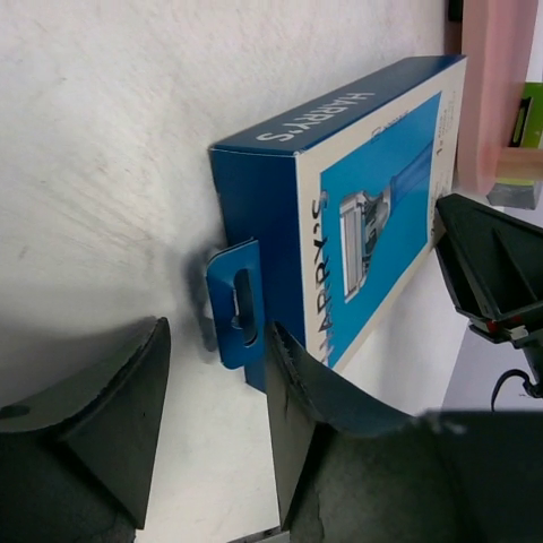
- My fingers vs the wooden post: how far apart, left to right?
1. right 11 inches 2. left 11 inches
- 1
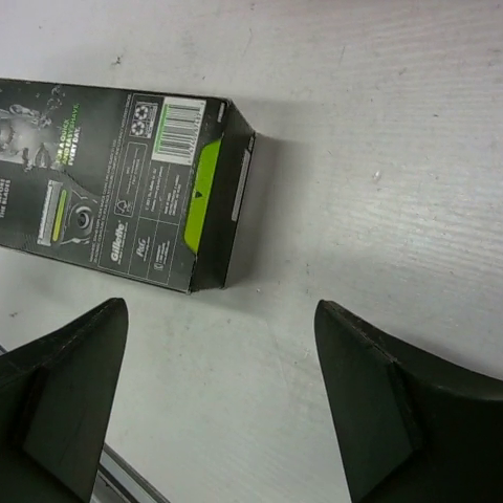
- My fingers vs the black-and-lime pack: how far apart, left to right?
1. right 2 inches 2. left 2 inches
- 2
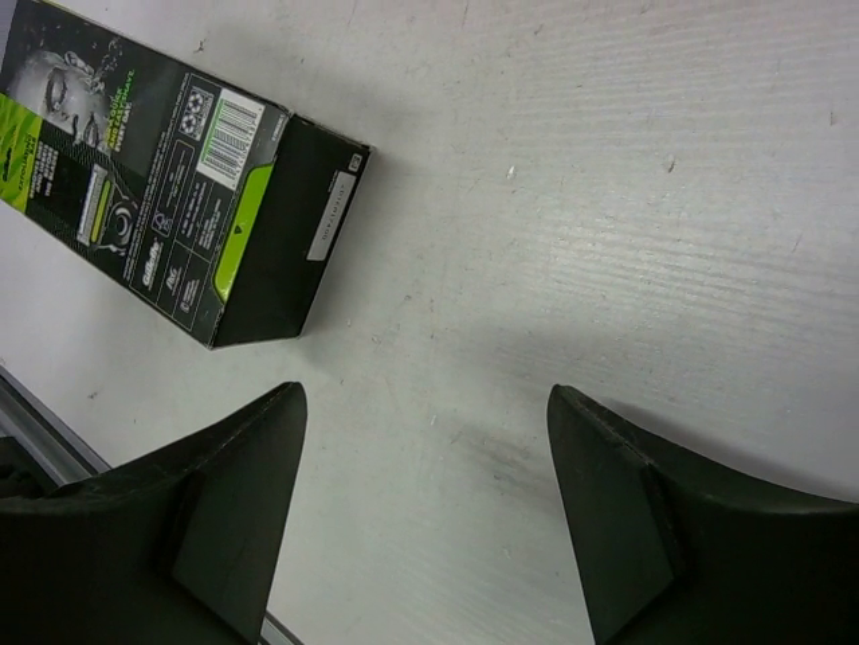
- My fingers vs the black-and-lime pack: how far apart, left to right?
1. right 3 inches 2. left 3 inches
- 2
